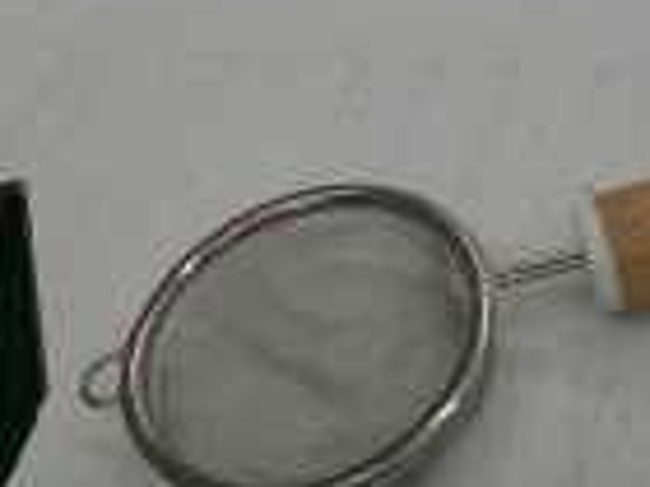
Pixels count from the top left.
Operator: How far does the camera sit from point 53,90?
[a] 77 millimeters [b] 148 millimeters [c] 548 millimeters [d] 285 millimeters
Robot: d
Operator: I'm checking: point 280,146 further than 520 millimeters from the camera?
[a] No [b] Yes
Robot: a
Operator: Estimate how far from the lens point 53,220 is.
[a] 415 millimeters [b] 698 millimeters [c] 147 millimeters [d] 247 millimeters
Robot: d
Operator: How much distance lies between point 280,146 and point 39,67, point to point?
[a] 70 millimeters [b] 141 millimeters [c] 100 millimeters [d] 201 millimeters
Robot: c
Operator: Has point 517,271 got more than 100 millimeters of space between it and the camera?
[a] Yes [b] No
Robot: a
